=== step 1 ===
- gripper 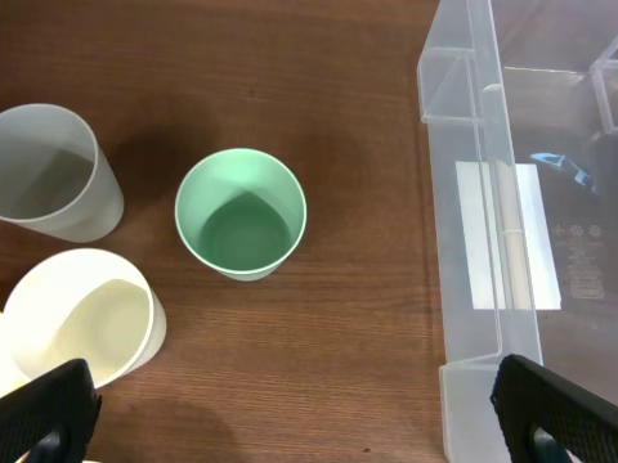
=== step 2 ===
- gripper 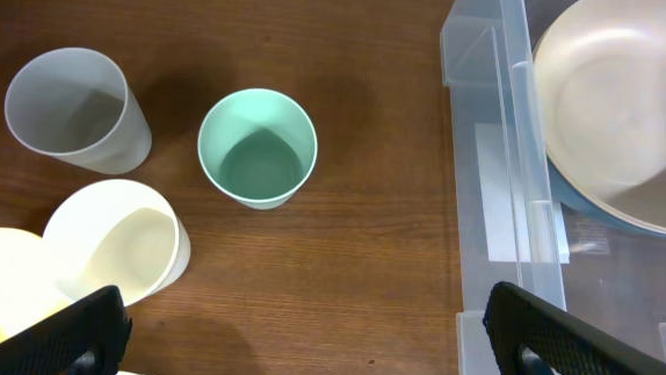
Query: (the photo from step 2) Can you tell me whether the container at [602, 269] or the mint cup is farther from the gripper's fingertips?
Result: The container
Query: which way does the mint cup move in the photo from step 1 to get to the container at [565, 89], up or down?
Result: Up
